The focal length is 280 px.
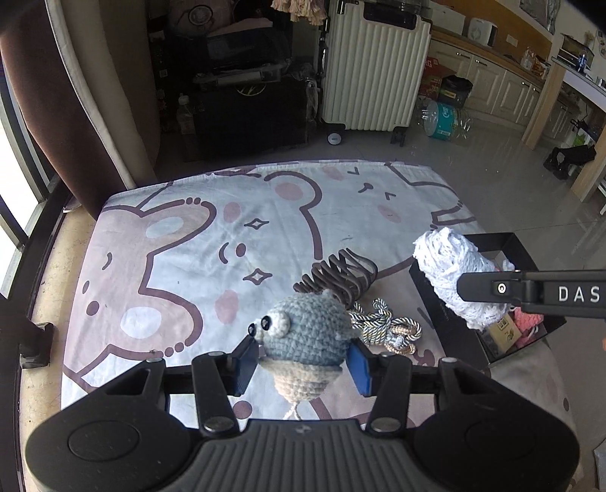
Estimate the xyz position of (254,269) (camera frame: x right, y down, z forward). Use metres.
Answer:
(-0.063, -0.010, 0.374)

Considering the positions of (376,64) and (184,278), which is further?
(376,64)

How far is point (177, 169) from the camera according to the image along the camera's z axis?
30.31 inches

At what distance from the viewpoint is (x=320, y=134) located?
956 mm

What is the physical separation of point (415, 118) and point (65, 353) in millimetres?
1445

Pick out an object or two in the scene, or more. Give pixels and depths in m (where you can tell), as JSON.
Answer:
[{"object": "twisted cord", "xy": [386, 327]}, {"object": "ribbed radiator", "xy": [375, 68], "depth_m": 0.712}, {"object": "brown clip-like coil", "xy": [341, 278], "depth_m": 0.323}, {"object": "bear-print sheet", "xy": [182, 265], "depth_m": 0.374}, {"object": "grey-blue crocheted mouse", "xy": [307, 329], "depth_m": 0.133}]

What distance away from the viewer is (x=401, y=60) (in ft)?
2.260

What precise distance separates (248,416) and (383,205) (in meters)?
0.396

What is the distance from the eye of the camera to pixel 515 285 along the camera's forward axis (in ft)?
0.362

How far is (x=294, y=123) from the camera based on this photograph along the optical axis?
0.792 meters

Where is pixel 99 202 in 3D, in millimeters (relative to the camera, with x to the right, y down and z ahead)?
(-410, -151, 450)

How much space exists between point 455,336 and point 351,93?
839mm

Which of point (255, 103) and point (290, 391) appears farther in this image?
point (255, 103)

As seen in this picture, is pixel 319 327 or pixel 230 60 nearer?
pixel 319 327

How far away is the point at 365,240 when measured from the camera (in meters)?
0.416

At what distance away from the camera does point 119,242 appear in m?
0.397

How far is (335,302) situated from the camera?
0.148m

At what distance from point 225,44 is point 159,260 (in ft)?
2.383
